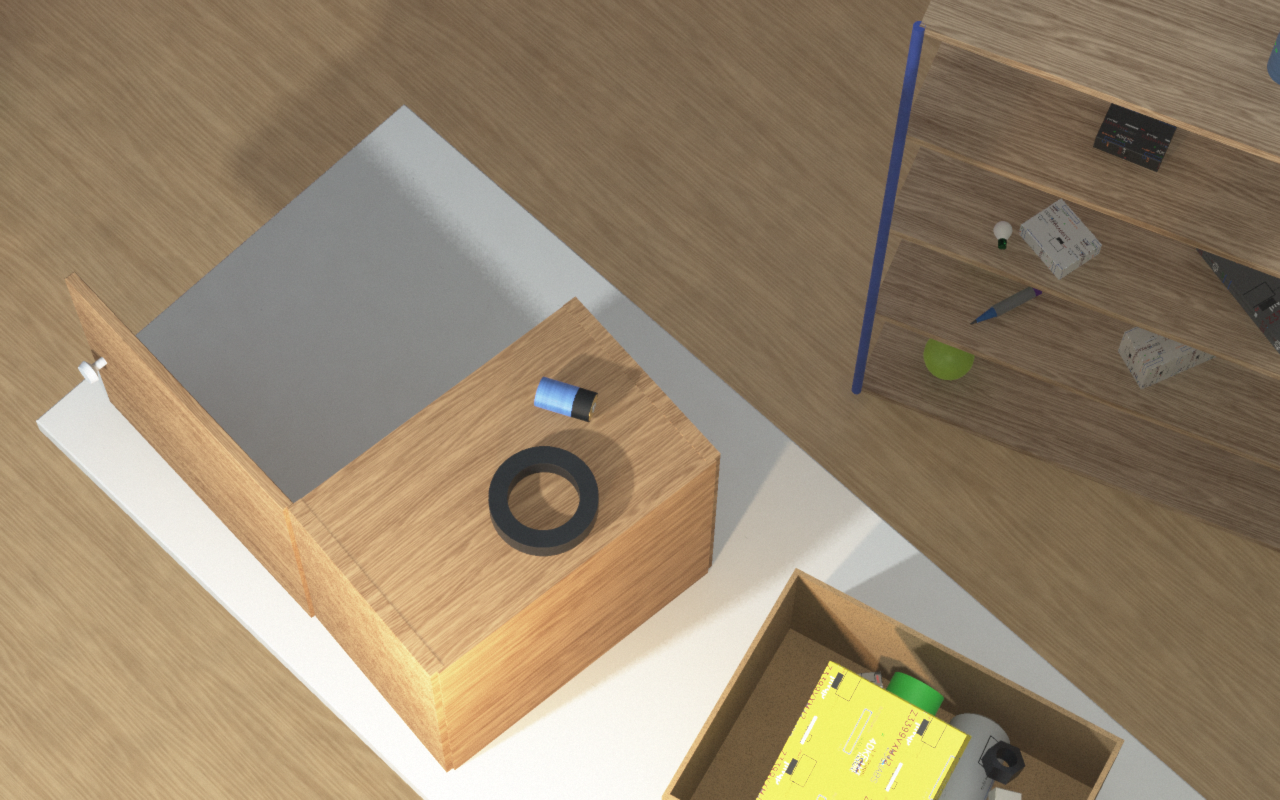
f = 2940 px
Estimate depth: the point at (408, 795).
I'd estimate 4.25 m.

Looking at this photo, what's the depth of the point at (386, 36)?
4.79 m from the camera.

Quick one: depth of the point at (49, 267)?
The point at (49, 267) sits about 4.61 m away.

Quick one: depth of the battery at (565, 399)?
3.11 m, roughly.

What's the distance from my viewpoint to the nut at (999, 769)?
Roughly 3.17 m from the viewpoint.

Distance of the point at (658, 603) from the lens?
3.37 m from the camera.

